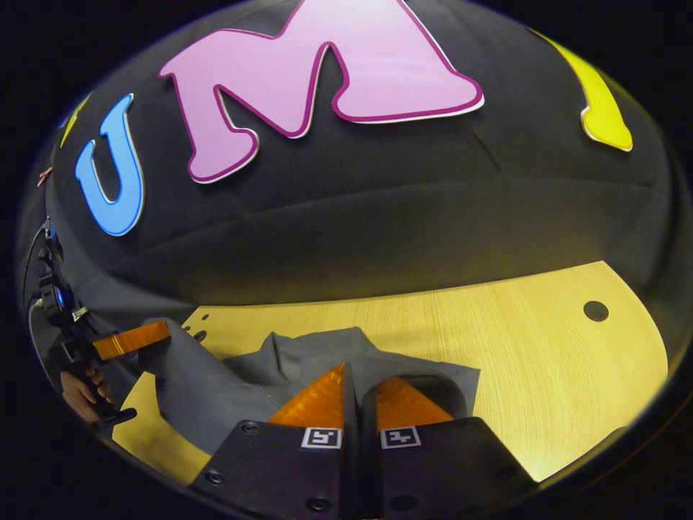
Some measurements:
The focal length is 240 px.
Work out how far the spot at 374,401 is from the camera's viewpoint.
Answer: approximately 9.3 centimeters
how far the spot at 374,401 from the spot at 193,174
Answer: approximately 33.5 centimeters
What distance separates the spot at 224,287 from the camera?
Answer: approximately 46.4 centimeters
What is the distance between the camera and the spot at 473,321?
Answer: approximately 31.0 centimeters
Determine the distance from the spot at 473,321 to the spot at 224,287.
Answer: approximately 49.6 centimeters
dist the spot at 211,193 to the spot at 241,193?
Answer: approximately 5.0 centimeters
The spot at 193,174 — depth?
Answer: approximately 24.1 centimeters
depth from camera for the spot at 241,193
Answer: approximately 26.7 centimeters
